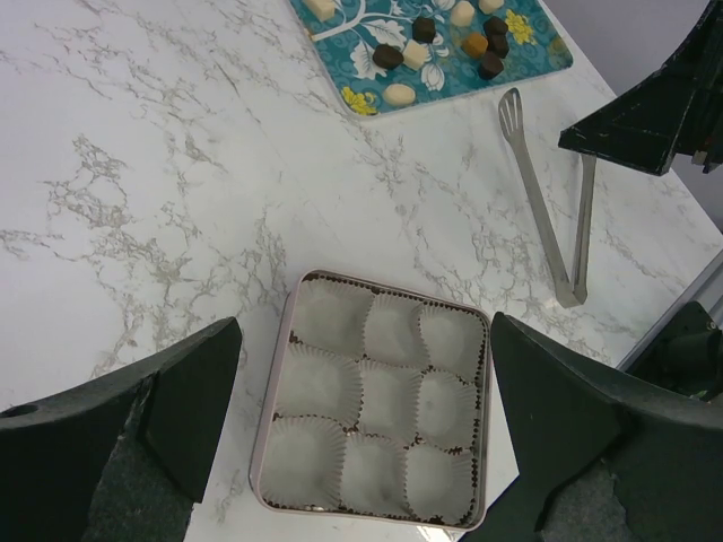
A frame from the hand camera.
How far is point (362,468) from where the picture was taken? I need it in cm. 35 cm.
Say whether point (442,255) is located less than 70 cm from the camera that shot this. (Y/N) Y.
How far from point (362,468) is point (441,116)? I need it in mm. 398 mm.
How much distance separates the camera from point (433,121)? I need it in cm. 52 cm.
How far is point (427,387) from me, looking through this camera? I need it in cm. 38 cm.
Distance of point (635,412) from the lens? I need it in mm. 70 mm.
